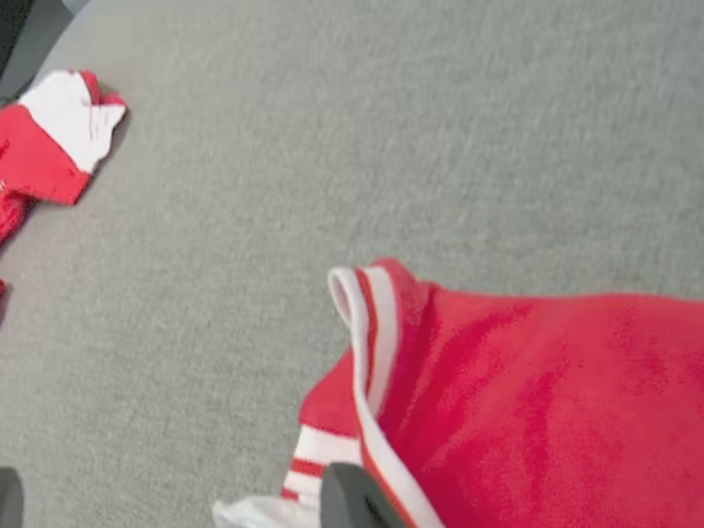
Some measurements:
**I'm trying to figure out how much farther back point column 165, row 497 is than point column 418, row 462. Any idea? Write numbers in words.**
eighty-one millimetres

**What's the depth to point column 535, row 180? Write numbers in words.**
two hundred seventeen millimetres

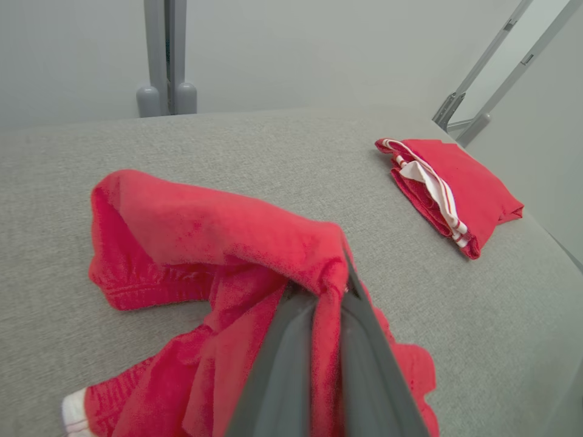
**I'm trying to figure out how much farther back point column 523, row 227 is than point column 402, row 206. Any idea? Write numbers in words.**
sixty-two millimetres

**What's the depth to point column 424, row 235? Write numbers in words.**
three hundred twenty-five millimetres

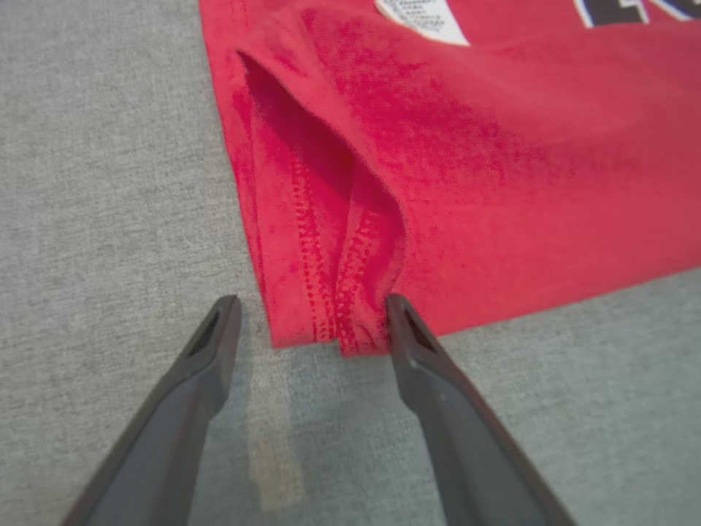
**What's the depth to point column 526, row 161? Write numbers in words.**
one hundred twenty-one millimetres

